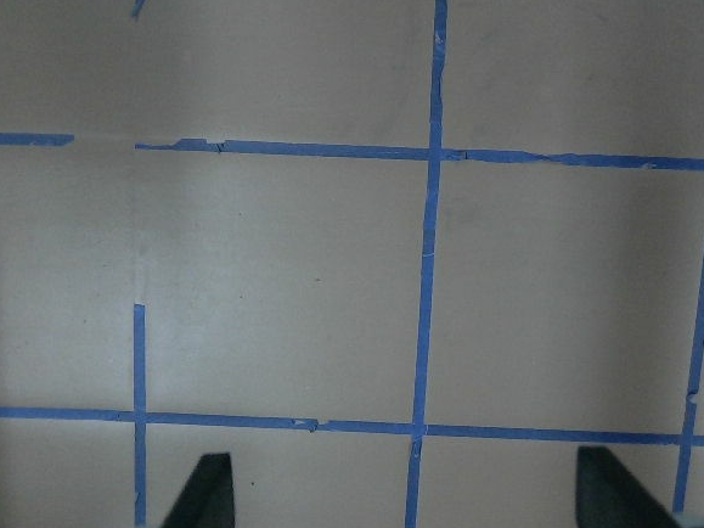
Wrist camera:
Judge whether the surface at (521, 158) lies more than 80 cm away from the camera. No.
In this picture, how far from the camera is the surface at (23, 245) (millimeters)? 489 mm, roughly.
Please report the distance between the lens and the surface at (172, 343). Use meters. The depth is 0.497 m.
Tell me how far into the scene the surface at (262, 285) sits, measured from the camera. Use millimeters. Close to 489 mm.
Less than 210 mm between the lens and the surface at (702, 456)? No.
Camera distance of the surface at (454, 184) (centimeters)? Somewhere near 47.4 cm.
